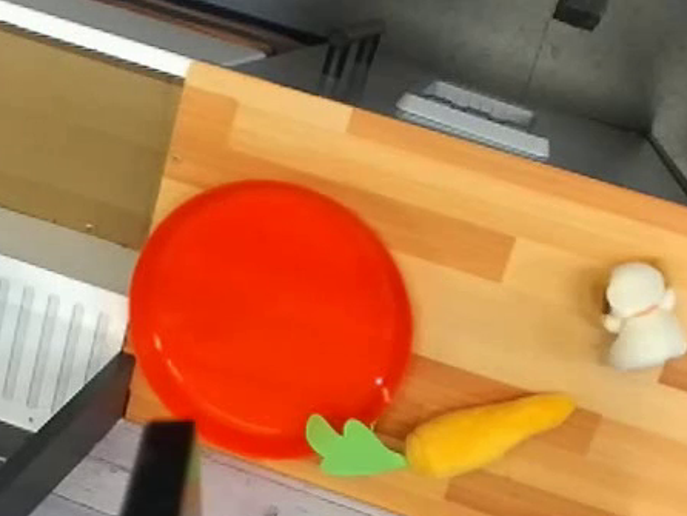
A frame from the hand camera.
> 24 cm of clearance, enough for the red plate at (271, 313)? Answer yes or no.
Yes.
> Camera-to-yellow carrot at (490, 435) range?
Around 69.3 cm.
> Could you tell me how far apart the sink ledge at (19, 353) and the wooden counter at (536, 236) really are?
Straight line: 35.6 cm.
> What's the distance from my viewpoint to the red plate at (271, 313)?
72.1 cm.
